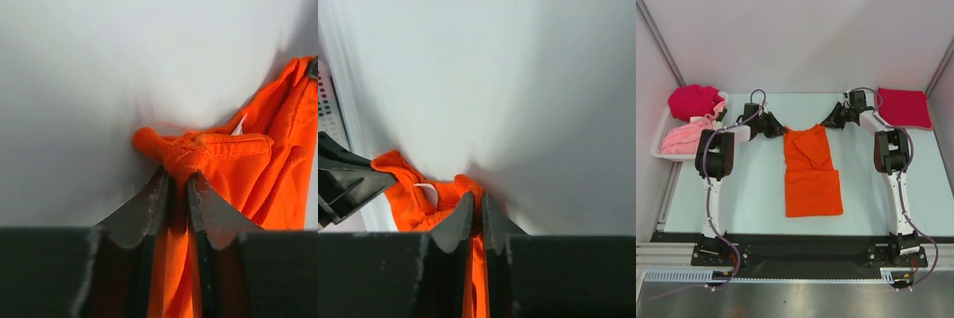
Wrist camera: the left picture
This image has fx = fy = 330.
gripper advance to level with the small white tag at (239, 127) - 5 centimetres
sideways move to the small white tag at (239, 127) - right by 4 centimetres
